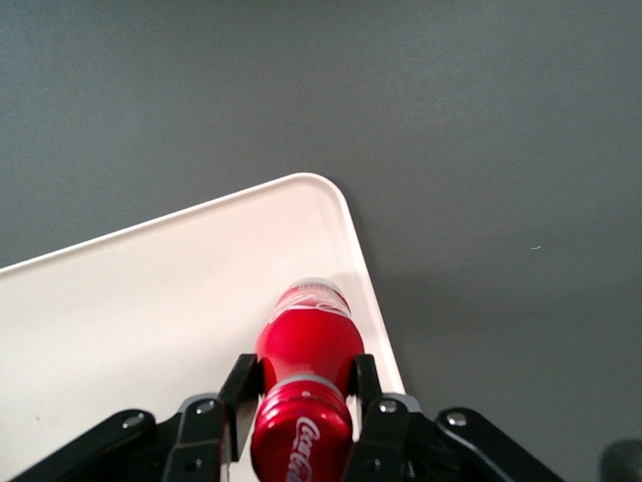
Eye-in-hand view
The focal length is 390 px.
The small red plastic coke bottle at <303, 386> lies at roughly 11.3 centimetres from the camera.
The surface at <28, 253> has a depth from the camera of 32.4 centimetres.
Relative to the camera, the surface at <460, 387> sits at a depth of 32.6 centimetres.
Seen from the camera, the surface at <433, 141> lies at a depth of 31.3 centimetres.
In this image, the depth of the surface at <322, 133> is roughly 31.4 centimetres.
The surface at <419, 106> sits 31.1 centimetres from the camera.
